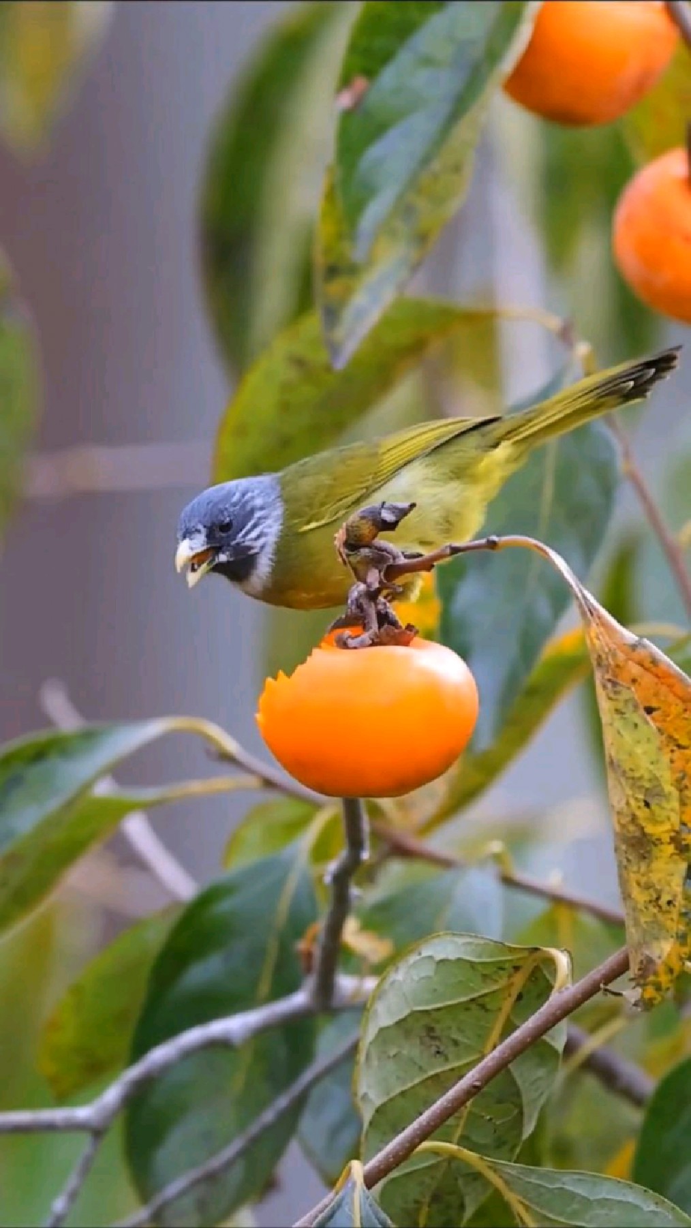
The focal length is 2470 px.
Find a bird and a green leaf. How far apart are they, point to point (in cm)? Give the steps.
Bird: at (371, 471), depth ≈ 102.9 cm
Green leaf: at (518, 580), depth ≈ 95.4 cm
Difference across the image ≈ 7.3 cm
Depth difference = 102.9 − 95.4 = 7.5 cm
Straight-line distance = √(difference across the image² + depth difference²) = √(7.3² + 7.5²) = 10.5 cm
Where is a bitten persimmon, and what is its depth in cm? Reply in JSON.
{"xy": [370, 716], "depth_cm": 74.1}
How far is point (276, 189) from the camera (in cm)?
131.9
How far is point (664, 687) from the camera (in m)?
0.73
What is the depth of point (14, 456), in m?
1.29
